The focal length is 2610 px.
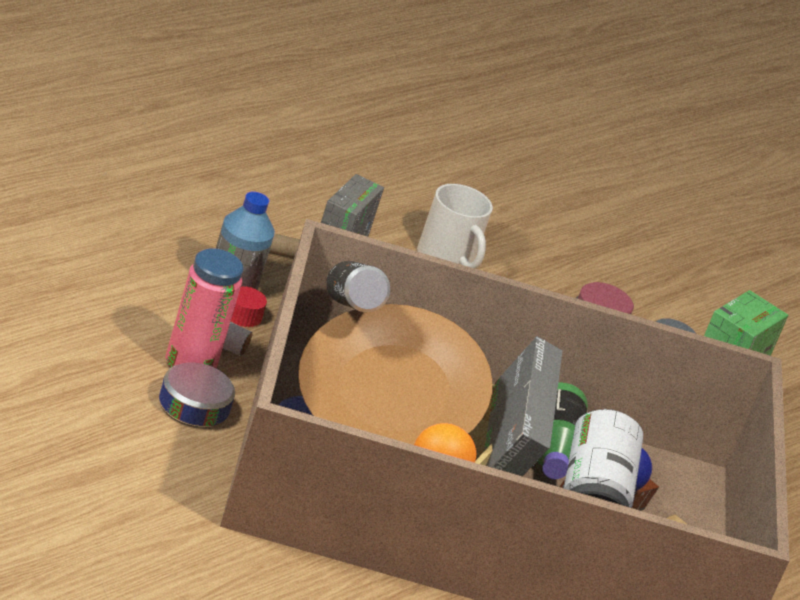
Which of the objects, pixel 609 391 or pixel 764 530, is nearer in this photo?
pixel 764 530

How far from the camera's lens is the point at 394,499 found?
283.7cm

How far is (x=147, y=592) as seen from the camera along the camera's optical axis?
2.758 m

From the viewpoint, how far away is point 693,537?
9.261 ft

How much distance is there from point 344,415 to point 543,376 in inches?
9.23

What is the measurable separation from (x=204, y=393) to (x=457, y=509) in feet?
1.181

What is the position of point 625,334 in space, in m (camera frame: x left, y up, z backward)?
(-0.272, -0.042, -3.153)

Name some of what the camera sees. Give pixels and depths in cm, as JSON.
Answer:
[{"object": "jar", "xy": [605, 457], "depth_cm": 286.3}, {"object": "box", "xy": [524, 409], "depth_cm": 294.8}]

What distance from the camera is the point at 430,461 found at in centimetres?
280.5

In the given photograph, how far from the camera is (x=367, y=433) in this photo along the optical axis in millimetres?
2805

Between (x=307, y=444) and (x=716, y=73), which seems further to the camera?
(x=716, y=73)

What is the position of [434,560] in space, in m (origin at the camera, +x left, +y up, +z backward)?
(-0.038, -0.287, -2.875)

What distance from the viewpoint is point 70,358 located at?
10.035 ft

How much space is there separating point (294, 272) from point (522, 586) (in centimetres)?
45.6

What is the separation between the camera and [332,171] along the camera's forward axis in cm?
357.3

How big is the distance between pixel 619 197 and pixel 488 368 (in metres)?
0.787

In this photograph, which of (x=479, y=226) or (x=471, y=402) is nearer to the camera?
(x=471, y=402)

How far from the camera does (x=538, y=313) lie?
3.150m
